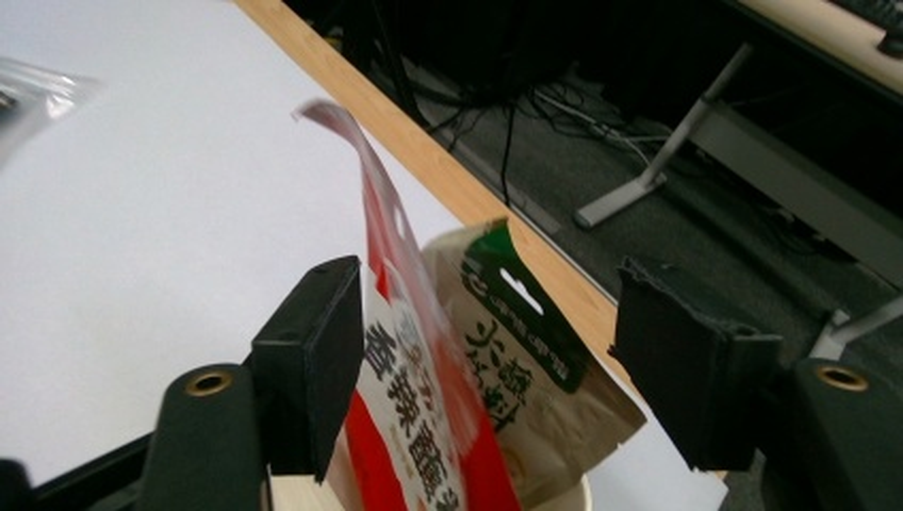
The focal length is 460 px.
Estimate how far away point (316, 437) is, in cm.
6.7
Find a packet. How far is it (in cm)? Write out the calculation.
Pixel: (563, 409)
Endpoints: (489, 224), (586, 470)
Size in pixels = √((586 − 489)² + (470 − 224)²) = 264 px
Real size ≈ 10.7 cm
Depth = focal length × real size ÷ size in pixels = 460 × 10.7 ÷ 264 = 18.6 cm
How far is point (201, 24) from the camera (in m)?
0.519
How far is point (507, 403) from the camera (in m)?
0.198
